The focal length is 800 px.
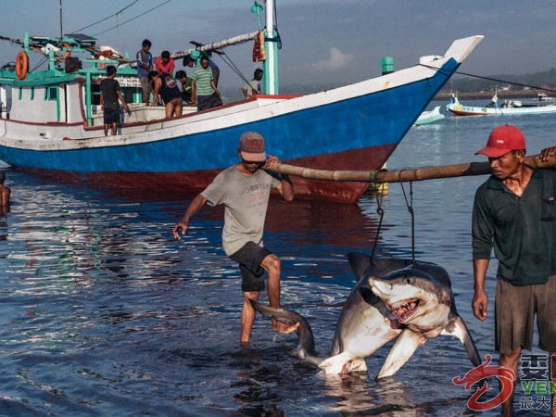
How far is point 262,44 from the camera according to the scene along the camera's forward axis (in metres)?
18.1

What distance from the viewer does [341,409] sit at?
596cm

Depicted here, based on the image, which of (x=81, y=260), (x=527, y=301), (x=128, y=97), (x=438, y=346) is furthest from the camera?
(x=128, y=97)

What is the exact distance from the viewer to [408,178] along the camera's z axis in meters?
6.26

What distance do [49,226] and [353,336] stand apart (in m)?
11.5

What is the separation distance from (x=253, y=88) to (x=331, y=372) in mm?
13625

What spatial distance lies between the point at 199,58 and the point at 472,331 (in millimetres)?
14475

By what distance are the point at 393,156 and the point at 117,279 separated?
93.1ft

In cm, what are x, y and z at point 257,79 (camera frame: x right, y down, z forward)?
(-51, -320, 1972)

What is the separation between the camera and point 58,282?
1084 centimetres

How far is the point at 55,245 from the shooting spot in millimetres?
14180

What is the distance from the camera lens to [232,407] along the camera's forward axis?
20.0 feet

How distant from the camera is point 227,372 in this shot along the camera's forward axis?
6.92 metres

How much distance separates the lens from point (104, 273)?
11.4m

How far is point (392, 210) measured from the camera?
18654mm

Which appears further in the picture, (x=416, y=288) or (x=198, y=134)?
(x=198, y=134)

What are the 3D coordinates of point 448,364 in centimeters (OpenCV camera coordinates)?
(150, 137, 692)

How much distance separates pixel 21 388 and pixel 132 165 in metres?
14.7

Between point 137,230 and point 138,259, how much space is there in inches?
128

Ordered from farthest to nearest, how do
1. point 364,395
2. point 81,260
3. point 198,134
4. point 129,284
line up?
point 198,134 → point 81,260 → point 129,284 → point 364,395

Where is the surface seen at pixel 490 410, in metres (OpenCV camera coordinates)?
(1.58, 1.50, 5.84)

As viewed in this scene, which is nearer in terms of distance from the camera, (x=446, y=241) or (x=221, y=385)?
(x=221, y=385)
